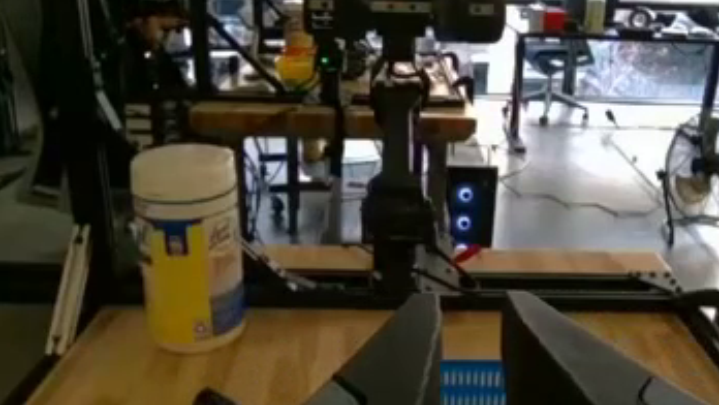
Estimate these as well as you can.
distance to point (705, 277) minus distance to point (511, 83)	-1.53 m
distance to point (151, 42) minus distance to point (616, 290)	1.18 m
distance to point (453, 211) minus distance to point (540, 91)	-1.69 m
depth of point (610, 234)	3.06 m
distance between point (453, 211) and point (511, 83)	1.84 m
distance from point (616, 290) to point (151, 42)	1.61 m
